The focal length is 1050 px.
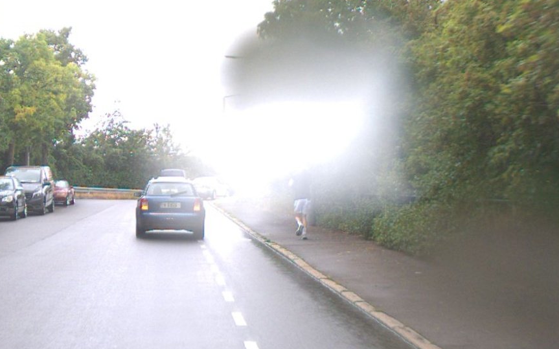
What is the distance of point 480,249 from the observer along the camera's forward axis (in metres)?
15.9

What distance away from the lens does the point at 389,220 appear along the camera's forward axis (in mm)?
21374

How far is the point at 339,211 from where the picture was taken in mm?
31492

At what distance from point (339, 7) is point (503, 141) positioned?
20.8m

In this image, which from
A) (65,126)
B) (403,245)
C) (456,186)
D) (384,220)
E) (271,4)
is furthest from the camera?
(65,126)

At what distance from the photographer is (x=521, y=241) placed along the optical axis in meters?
15.1

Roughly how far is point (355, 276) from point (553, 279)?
4.38m

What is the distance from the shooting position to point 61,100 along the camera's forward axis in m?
57.9

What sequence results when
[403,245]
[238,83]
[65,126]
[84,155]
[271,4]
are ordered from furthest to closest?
[84,155] → [65,126] → [238,83] → [271,4] → [403,245]

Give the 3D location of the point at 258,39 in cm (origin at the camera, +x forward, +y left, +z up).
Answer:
(3495, 70, 429)

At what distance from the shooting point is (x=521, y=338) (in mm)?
9712

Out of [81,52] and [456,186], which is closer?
[456,186]

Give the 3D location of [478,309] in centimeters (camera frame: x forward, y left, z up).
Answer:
(1170, -217, -141)

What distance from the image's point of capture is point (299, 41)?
30.0 metres

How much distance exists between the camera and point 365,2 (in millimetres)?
32088

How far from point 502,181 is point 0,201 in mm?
23284

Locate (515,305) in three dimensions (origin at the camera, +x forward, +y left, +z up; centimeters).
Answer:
(1222, -268, -142)

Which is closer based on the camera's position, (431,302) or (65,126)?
(431,302)

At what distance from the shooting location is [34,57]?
53.6 meters

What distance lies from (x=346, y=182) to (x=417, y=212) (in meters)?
9.88

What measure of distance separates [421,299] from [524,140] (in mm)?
2269

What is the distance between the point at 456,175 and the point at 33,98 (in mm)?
36000

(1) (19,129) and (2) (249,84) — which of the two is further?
(1) (19,129)
